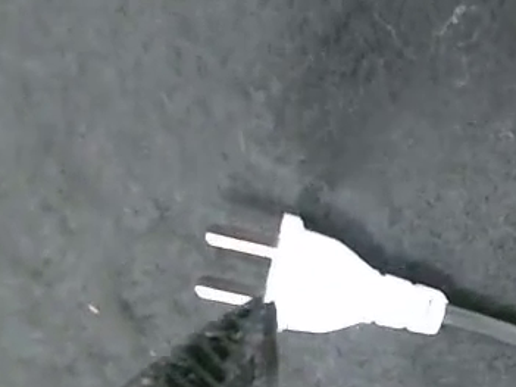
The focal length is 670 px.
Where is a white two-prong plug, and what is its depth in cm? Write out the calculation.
Location: (335, 290)
Edge pixels: (295, 332), (342, 243)
Span in pixels = sqrt((342 - 295)^2 + (332 - 243)^2) = 101 px
Actual span: about 2.2 cm
Distance from the camera = focal length * actual span / span in pixels = 670 * 2.2 / 101 = 14.6 cm
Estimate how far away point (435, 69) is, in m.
0.128
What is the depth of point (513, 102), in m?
0.129
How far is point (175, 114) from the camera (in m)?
0.136
